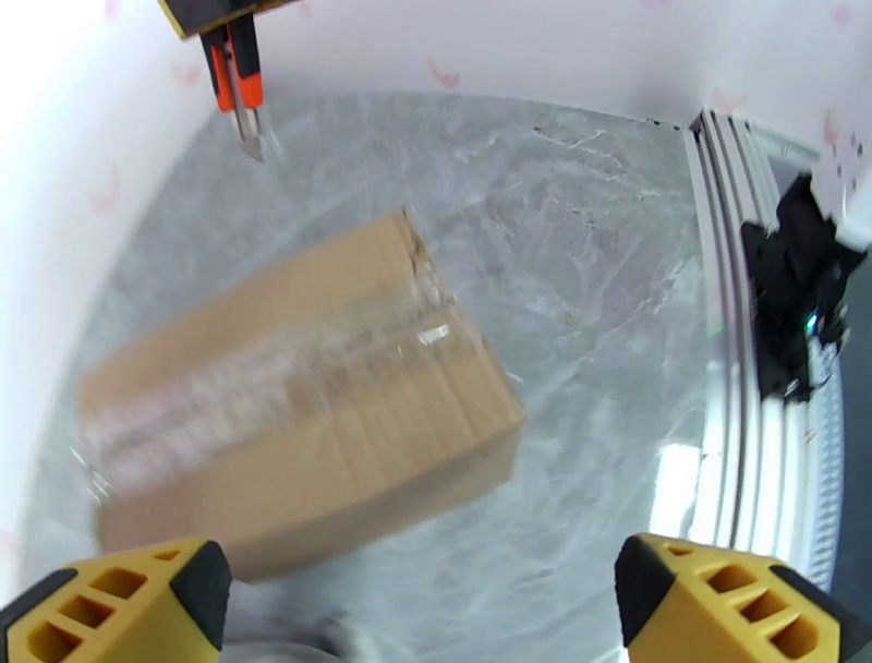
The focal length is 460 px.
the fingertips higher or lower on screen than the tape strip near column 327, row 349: lower
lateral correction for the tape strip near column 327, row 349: left
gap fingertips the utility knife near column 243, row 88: 23.8 centimetres
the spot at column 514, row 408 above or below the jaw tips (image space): above
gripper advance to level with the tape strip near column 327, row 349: 12.6 centimetres
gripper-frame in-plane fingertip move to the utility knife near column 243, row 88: left by 9.9 centimetres, up by 11.2 centimetres
